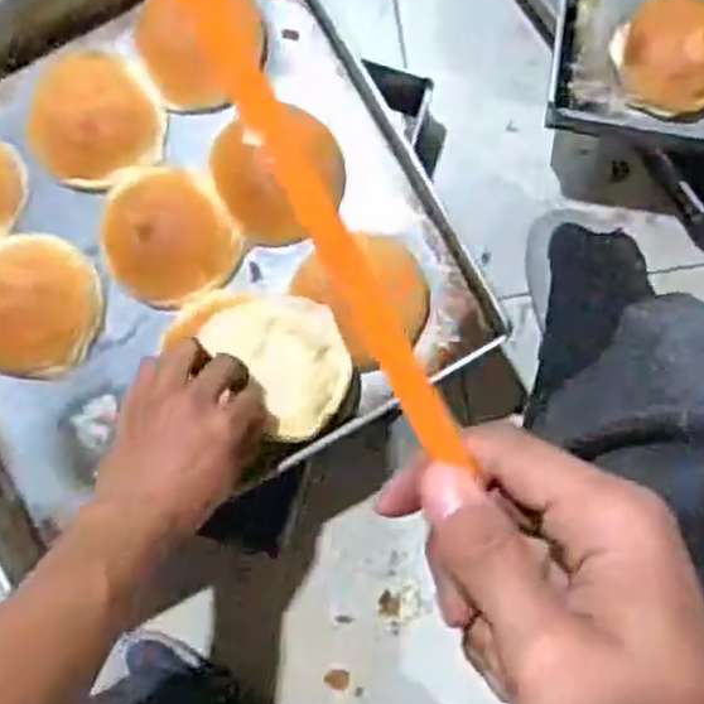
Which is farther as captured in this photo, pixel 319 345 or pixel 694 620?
pixel 319 345

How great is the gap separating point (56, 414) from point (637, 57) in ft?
1.812

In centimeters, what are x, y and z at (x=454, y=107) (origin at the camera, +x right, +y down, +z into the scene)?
(9.5, -22.5, 79.8)

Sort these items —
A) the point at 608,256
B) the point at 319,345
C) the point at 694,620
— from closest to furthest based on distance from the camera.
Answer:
the point at 694,620
the point at 319,345
the point at 608,256

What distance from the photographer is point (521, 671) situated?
9.04 inches

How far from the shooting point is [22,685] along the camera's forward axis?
41.2 cm

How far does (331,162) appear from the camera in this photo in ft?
2.330

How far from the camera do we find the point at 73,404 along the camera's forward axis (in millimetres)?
743

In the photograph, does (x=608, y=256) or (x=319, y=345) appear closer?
(x=319, y=345)

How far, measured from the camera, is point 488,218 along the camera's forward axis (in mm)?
797

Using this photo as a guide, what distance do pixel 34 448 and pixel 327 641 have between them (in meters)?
0.299

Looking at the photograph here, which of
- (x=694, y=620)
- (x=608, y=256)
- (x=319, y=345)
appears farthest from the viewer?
(x=608, y=256)

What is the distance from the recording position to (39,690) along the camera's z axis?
42.2 centimetres

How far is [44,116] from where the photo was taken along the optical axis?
28.27 inches

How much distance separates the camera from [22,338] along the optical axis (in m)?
0.724

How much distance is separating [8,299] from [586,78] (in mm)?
503

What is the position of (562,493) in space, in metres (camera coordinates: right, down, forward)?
(0.061, 0.041, 0.256)

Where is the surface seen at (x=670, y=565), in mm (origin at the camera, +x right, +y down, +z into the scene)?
(88, 59, 242)

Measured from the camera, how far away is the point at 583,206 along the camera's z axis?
76.9 centimetres

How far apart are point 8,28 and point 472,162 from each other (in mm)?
408

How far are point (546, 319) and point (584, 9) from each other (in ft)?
0.878

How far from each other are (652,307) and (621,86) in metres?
0.197

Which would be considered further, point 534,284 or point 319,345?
point 534,284
